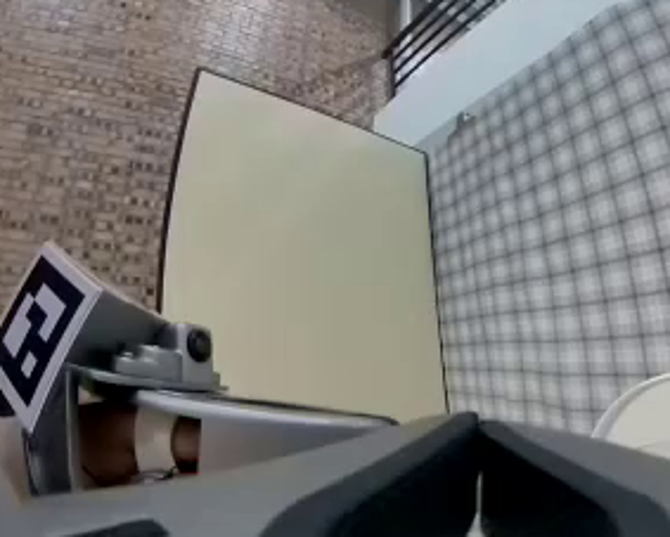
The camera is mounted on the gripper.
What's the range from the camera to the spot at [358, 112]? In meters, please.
3.183
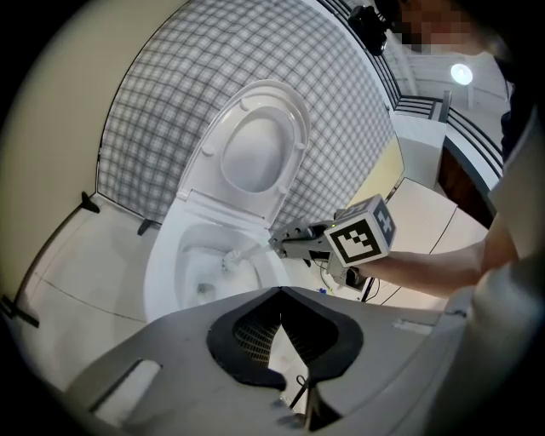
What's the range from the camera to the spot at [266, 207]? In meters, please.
0.525
